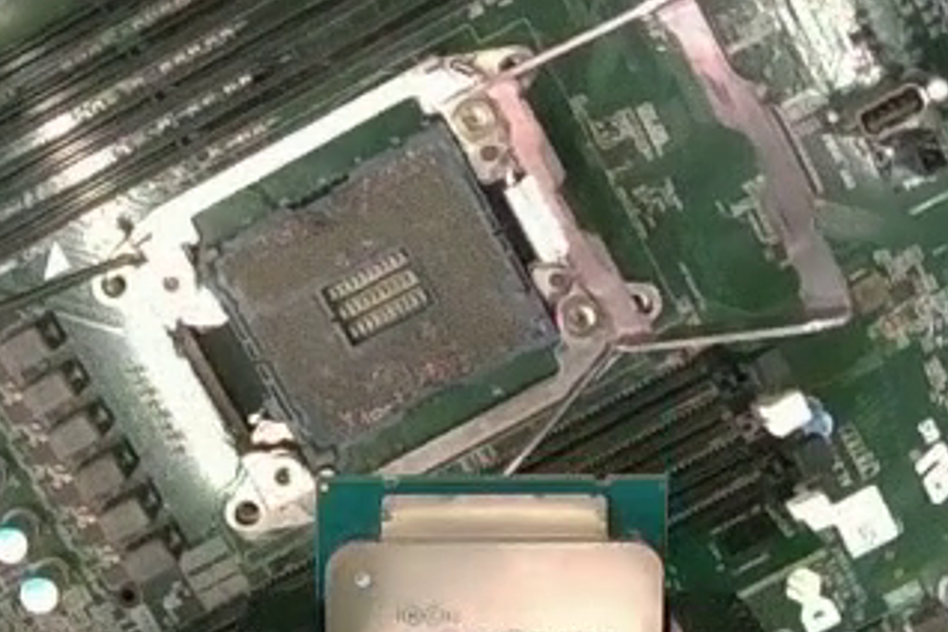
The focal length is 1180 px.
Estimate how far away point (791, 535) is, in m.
0.25
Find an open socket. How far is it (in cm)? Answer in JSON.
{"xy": [371, 305], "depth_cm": 24.6}
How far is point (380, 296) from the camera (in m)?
0.25
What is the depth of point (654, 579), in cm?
14.3
